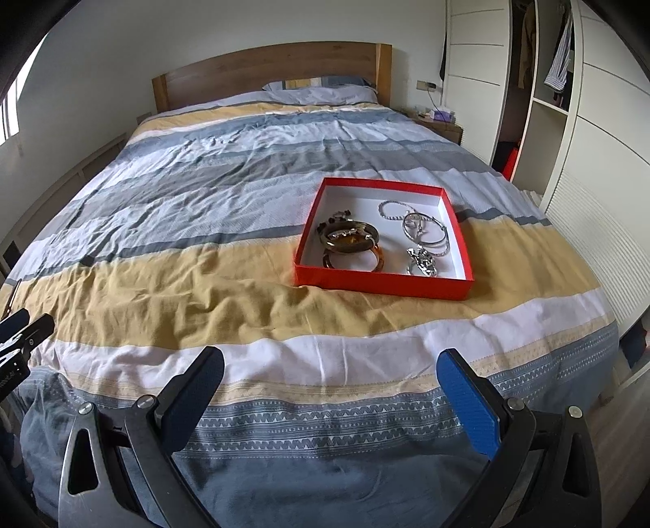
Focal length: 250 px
**Question:** Say whether pixel (282, 483) sits closer to the lens than pixel (130, 217) does.
A) Yes
B) No
**Answer:** A)

**Question:** How far is pixel (130, 217) from pixel (153, 386)?
A) 0.428m
B) 0.203m
**Answer:** A)

**Question:** Please identify which of pixel (149, 347) and pixel (153, 386) is nearest the camera.
A) pixel (153, 386)
B) pixel (149, 347)
**Answer:** A)

**Question:** Is the camera closer to pixel (221, 82) than to pixel (432, 340)?
A) No
B) Yes
**Answer:** A)

**Question:** What depth does the camera see pixel (529, 348) at?
A) 0.204m
B) 0.429m
**Answer:** A)

